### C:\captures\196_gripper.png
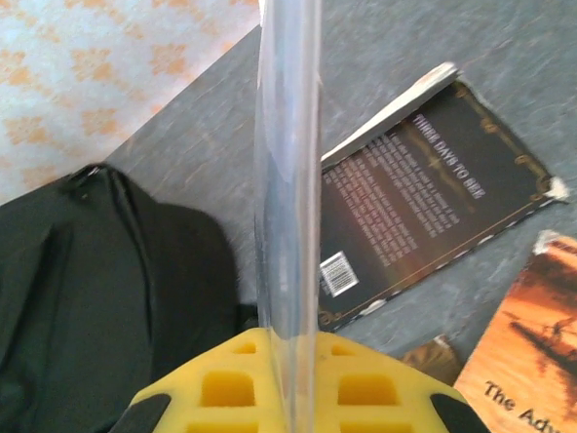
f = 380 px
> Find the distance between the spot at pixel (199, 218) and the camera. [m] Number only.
0.412
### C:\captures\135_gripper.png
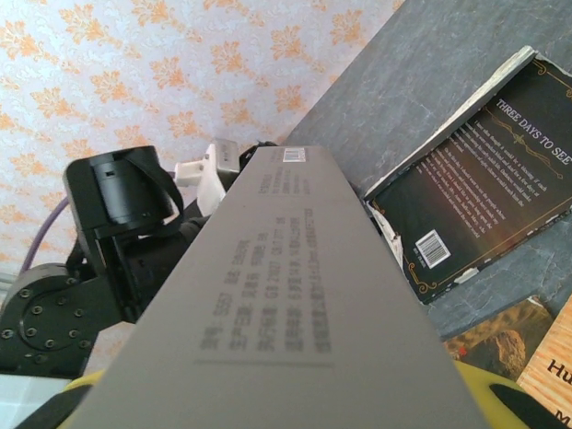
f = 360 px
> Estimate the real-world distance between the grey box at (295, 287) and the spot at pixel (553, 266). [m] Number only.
0.280
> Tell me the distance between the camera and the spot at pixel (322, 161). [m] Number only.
0.162
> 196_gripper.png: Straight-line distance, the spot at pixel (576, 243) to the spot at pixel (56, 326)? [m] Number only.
0.433
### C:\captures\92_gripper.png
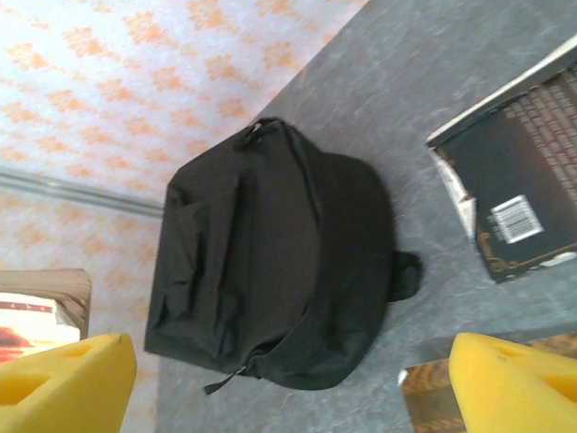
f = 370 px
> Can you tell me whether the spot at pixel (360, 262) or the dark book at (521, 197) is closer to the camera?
dark book at (521, 197)
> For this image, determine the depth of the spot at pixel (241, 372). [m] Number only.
0.427
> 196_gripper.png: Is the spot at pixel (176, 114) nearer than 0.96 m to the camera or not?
yep
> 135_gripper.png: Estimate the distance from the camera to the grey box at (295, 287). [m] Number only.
0.068
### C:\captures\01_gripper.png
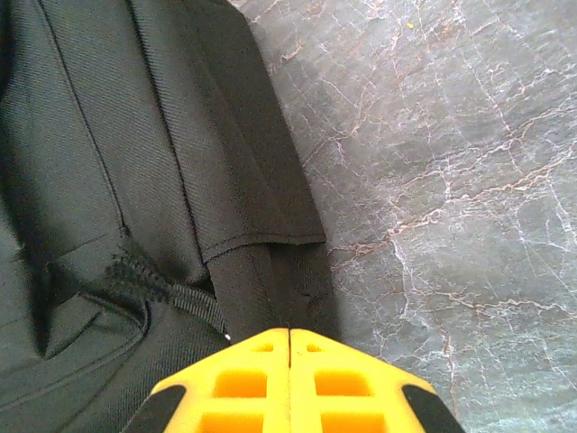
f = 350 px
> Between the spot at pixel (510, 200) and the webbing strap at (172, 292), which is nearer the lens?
webbing strap at (172, 292)
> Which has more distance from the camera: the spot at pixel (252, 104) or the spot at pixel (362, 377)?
spot at pixel (252, 104)
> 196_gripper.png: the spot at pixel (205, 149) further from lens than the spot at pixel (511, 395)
yep
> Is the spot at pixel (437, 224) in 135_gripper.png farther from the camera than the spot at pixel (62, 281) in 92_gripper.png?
yep
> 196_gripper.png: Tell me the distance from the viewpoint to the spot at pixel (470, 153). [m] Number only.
0.288
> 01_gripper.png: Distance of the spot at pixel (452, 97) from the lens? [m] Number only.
0.169
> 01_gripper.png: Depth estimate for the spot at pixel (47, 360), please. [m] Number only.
0.150
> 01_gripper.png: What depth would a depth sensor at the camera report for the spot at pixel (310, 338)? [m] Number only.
0.084
